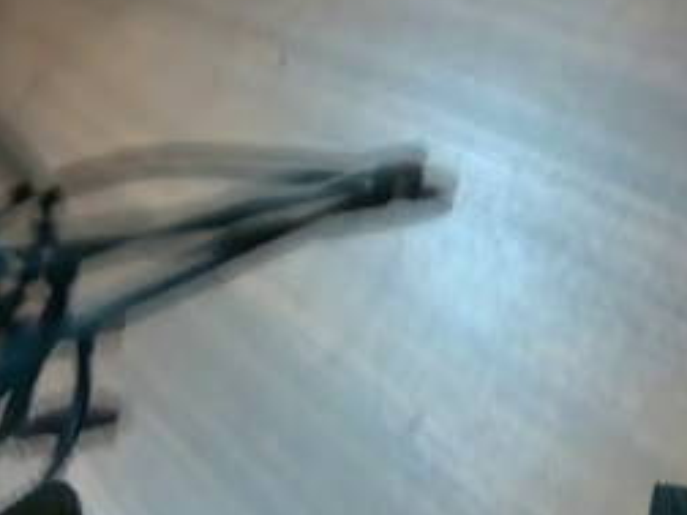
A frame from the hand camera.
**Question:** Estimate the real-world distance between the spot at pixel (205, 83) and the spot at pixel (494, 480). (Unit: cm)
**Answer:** roughly 34 cm

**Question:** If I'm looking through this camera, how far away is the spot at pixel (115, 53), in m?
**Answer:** roughly 0.67 m

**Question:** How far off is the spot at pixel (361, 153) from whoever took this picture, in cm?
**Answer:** roughly 50 cm

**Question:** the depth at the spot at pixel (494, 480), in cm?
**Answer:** roughly 39 cm

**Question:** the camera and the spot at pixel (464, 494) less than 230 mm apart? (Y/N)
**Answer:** N

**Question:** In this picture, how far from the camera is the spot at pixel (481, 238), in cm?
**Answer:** roughly 43 cm

